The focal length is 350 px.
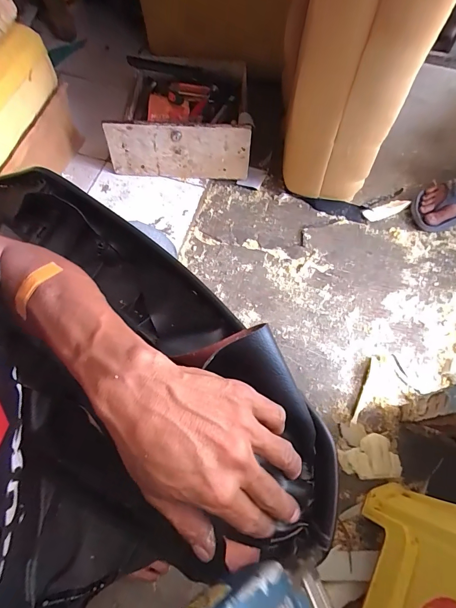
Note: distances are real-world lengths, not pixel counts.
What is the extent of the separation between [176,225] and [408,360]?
636 mm

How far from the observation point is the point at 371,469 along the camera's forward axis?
0.679 m

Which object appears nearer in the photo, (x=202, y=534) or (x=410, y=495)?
(x=202, y=534)

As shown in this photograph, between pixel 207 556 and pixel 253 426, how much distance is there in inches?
3.98

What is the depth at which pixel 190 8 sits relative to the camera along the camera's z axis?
100.2 cm

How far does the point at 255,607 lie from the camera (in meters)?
0.193

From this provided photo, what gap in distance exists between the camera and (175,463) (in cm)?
22.0

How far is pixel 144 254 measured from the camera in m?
0.427

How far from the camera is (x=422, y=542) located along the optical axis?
1.603 ft

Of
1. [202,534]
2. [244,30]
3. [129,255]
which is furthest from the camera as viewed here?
[244,30]

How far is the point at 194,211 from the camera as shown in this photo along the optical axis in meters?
0.916

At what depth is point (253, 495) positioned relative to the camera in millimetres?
243

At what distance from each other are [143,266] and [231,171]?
0.594 m

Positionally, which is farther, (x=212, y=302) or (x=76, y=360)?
(x=212, y=302)

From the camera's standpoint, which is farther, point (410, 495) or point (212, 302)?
point (410, 495)

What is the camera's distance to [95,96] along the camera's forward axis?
113.8 centimetres

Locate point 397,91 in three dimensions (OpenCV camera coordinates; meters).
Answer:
(0.297, -0.373, 0.619)

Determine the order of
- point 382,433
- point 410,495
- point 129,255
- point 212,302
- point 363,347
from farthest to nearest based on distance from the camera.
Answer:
point 363,347
point 382,433
point 410,495
point 129,255
point 212,302

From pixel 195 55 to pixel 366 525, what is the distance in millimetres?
1326

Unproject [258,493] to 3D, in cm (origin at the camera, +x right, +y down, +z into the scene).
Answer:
(2.1, 13.1, 24.3)

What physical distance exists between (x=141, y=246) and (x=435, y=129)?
1.205m

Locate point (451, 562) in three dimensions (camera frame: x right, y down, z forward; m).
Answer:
(0.275, 0.318, 0.434)

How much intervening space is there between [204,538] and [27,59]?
3.004ft
